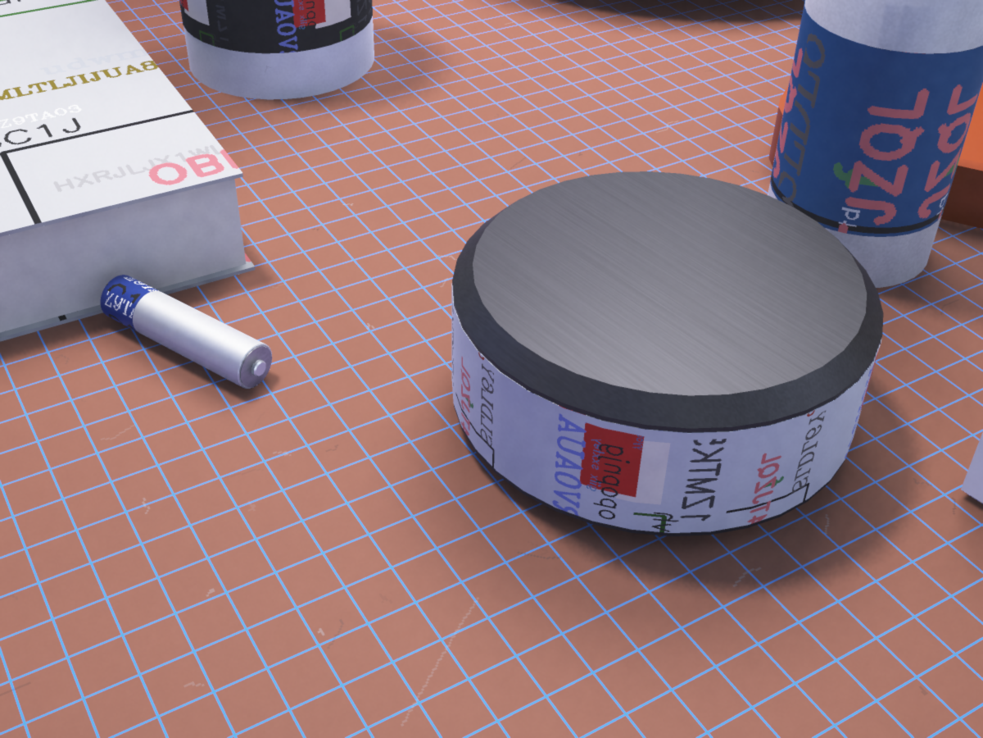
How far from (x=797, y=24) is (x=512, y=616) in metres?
0.28

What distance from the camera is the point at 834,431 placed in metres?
0.22

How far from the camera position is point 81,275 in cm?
26.9

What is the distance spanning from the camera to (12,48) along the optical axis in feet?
1.06

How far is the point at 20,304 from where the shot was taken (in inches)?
10.46

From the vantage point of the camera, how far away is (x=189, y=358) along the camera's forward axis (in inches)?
10.16

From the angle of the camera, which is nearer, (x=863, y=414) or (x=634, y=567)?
(x=634, y=567)

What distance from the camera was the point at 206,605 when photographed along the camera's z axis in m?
0.21

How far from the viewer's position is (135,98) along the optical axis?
0.30m

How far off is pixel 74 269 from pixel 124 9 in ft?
0.60

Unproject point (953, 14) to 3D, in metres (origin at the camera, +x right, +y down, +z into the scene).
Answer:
(0.097, -0.074, 0.246)

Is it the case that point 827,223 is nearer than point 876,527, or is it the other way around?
point 876,527

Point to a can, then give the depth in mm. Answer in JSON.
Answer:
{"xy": [661, 351], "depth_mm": 212}

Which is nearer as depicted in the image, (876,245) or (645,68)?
(876,245)

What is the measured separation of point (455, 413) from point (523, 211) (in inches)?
1.77

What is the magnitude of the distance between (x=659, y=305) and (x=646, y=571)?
50 millimetres

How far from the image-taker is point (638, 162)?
0.34 meters

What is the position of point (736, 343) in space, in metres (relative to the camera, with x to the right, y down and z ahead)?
(0.045, -0.005, 0.214)
